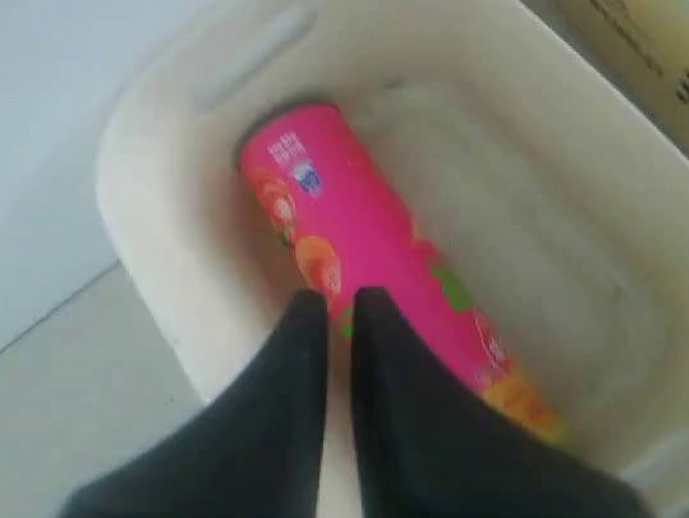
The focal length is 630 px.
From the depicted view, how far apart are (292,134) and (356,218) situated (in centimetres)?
6.3

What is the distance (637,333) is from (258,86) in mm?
239

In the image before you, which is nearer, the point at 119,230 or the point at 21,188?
the point at 119,230

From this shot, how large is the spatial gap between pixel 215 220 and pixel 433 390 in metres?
0.260

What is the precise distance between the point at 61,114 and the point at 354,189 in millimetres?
147

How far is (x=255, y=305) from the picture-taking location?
0.322m

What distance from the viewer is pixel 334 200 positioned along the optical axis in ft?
1.096

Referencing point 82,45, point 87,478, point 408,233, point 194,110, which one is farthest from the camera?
point 87,478

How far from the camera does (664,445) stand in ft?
0.749

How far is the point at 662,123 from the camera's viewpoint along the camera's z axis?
1.112 ft

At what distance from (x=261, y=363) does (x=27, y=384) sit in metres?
0.415

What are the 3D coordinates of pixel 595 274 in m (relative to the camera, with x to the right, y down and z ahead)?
(0.138, 0.008, 0.351)

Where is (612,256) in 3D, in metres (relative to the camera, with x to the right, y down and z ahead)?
(0.146, -0.002, 0.347)

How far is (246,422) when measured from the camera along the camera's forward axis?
0.257ft

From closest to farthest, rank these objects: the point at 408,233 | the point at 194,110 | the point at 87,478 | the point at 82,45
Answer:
the point at 82,45
the point at 194,110
the point at 408,233
the point at 87,478

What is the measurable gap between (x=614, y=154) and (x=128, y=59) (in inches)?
8.38

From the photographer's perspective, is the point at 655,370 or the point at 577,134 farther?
the point at 655,370

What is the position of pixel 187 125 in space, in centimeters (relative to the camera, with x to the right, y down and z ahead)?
(-7.8, -6.6, 30.6)

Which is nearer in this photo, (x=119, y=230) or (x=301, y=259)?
(x=119, y=230)

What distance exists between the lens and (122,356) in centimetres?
43.1

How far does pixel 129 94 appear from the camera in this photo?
293 mm

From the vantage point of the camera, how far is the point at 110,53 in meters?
0.271

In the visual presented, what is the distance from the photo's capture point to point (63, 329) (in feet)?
1.472
